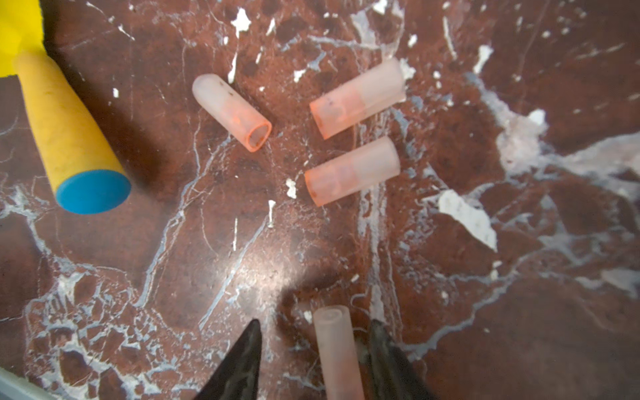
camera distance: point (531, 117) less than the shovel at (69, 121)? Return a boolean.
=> True
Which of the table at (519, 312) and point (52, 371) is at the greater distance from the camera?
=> Point (52, 371).
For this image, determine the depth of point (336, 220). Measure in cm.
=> About 10.0 cm.
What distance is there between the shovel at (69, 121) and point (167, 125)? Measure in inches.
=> About 1.5 in.
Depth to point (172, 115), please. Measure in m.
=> About 0.120 m.
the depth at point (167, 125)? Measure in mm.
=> About 121 mm.
